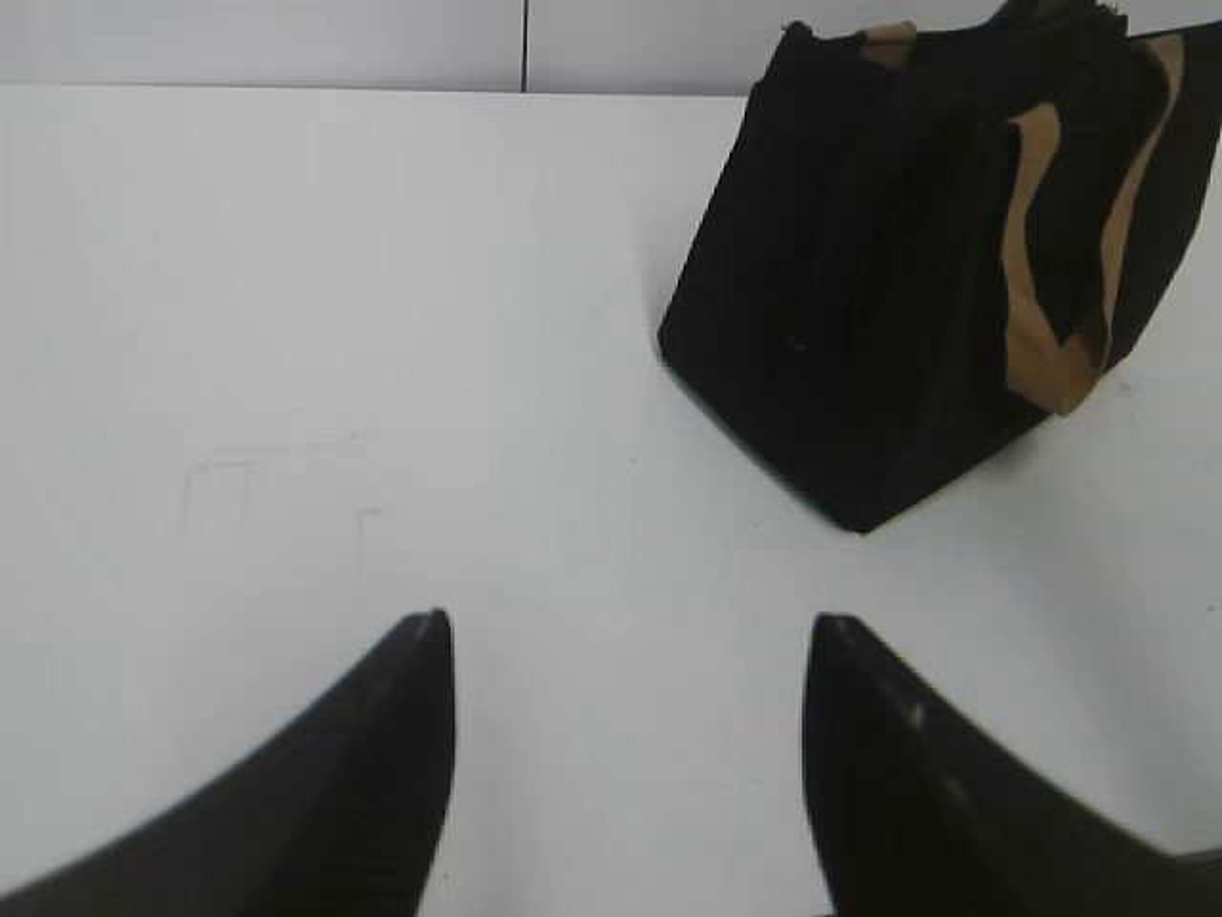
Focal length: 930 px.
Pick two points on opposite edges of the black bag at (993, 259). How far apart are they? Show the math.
Physical span ≈ 19.9 cm
Endpoints: (730, 158), (1149, 319)
Span in the image = √((1149 − 730)² + (319 − 158)²) = 449 px
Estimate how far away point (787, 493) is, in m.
0.464
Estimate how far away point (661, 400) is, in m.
0.504
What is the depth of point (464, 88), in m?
0.725
